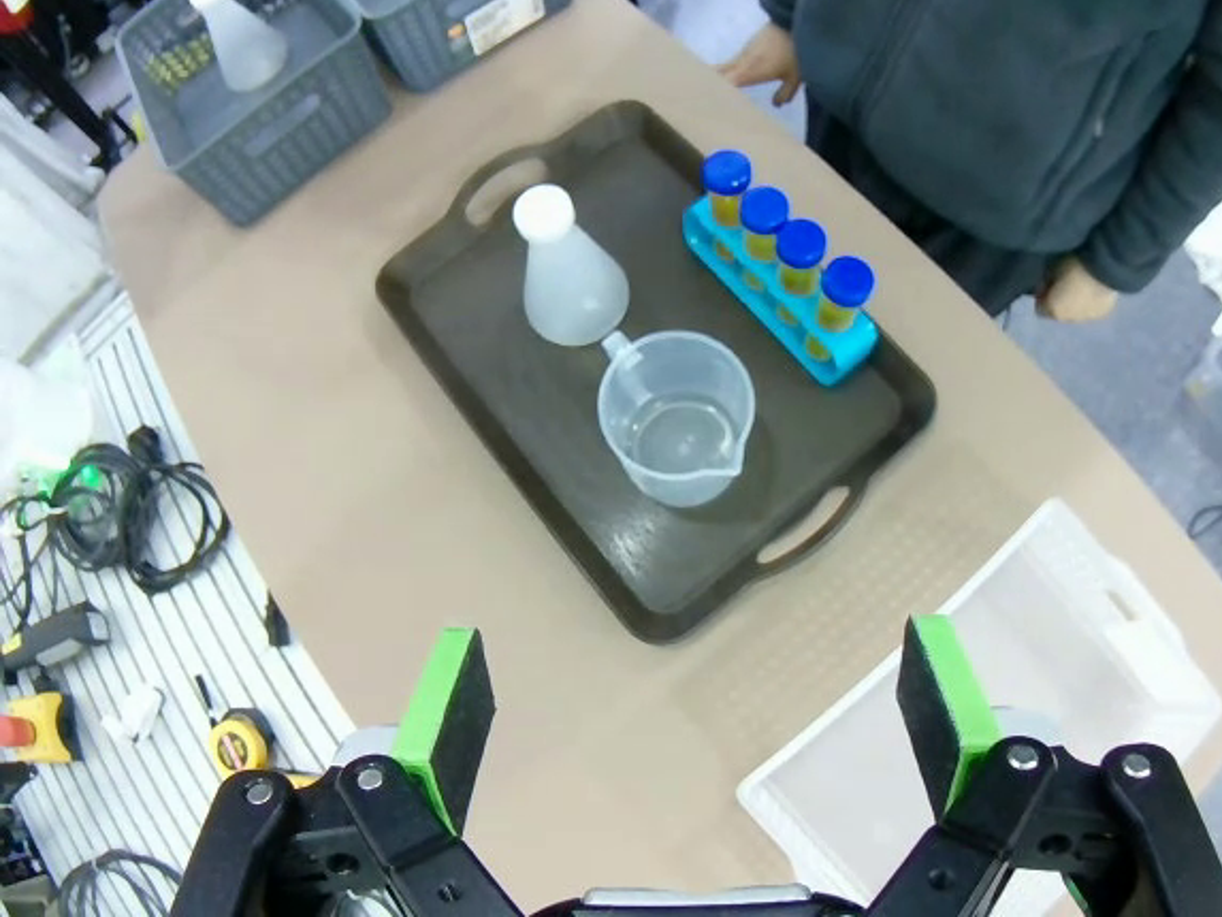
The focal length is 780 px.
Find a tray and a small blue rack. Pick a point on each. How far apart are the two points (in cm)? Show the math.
Tray: at (666, 566), depth ≈ 55.3 cm
Small blue rack: at (849, 346), depth ≈ 54.1 cm
Offset across the image ≈ 20.5 cm
Depth offset = 55.3 - 54.1 = 1.2 cm
Distance = sqrt(offset across the image^2 + depth offset^2) = sqrt(20.5^2 + 1.2^2) = 20.5 cm
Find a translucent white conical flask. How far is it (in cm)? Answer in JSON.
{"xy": [576, 293], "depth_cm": 55.1}
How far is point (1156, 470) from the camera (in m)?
1.444
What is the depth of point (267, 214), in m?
0.674
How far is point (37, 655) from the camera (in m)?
0.627
